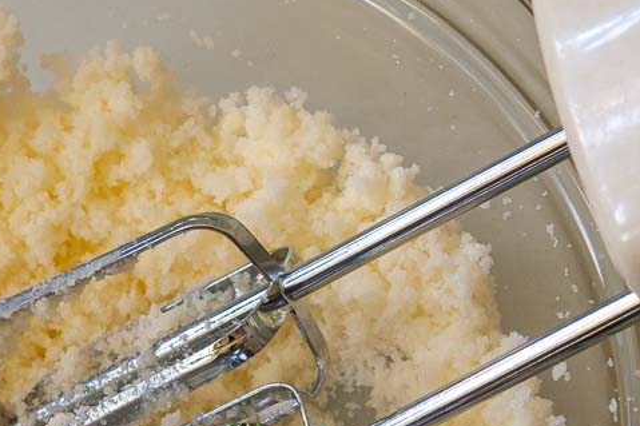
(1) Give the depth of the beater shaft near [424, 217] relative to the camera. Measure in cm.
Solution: 38.1
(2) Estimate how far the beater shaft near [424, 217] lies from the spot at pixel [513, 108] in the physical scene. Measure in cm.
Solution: 8.1
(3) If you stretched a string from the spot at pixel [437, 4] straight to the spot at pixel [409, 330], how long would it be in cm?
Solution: 8.4
